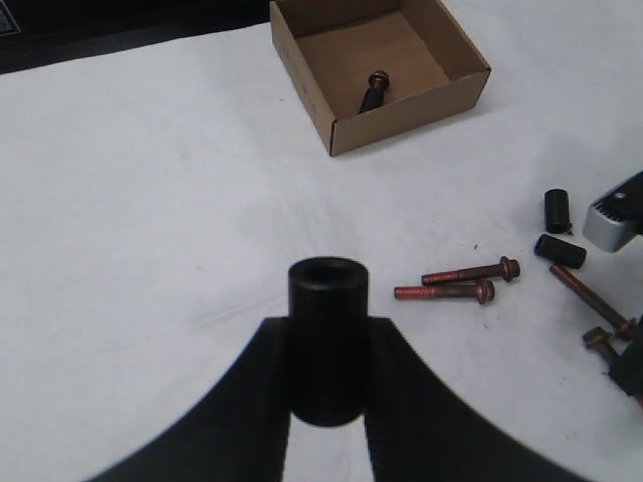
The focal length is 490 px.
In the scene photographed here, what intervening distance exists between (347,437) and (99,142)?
0.311 metres

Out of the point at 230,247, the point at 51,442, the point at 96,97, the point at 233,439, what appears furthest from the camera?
the point at 96,97

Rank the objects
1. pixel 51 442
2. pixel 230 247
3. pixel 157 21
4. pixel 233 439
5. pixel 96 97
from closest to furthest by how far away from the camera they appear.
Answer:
1. pixel 233 439
2. pixel 51 442
3. pixel 230 247
4. pixel 96 97
5. pixel 157 21

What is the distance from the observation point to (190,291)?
36.9 cm

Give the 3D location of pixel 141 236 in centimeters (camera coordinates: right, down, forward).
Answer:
(-14.1, 1.3, 38.9)

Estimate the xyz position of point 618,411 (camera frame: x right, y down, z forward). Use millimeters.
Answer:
(199, 129, 337)

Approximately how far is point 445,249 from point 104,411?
268mm

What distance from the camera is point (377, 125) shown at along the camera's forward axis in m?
0.413

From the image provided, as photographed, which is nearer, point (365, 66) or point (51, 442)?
point (51, 442)

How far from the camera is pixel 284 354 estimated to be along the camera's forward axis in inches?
3.96

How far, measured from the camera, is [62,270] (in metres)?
0.374

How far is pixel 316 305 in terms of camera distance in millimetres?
104

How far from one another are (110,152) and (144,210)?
0.067 metres

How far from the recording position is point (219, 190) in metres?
0.410

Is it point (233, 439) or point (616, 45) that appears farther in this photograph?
point (616, 45)

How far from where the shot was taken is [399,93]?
1.514 feet

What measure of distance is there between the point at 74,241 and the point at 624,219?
370 millimetres

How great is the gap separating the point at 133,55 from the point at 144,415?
0.326m

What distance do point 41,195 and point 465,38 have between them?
1.233ft

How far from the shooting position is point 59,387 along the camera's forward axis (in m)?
0.336

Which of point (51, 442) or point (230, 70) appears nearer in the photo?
point (51, 442)

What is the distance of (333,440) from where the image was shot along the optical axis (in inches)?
12.79

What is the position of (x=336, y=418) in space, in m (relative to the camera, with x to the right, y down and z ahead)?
(0.003, 0.044, 0.109)
